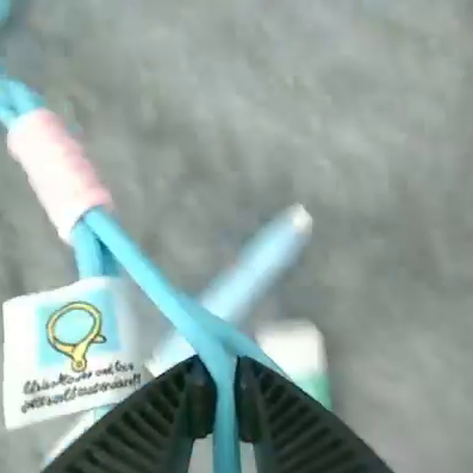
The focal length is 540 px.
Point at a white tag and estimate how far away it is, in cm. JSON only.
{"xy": [70, 362], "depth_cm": 14.1}
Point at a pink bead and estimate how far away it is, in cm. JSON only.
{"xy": [62, 178], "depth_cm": 14.6}
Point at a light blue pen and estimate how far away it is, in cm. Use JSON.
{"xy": [274, 249], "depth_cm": 18.1}
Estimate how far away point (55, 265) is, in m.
0.183
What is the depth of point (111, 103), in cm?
17.6
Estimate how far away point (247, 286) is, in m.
0.181
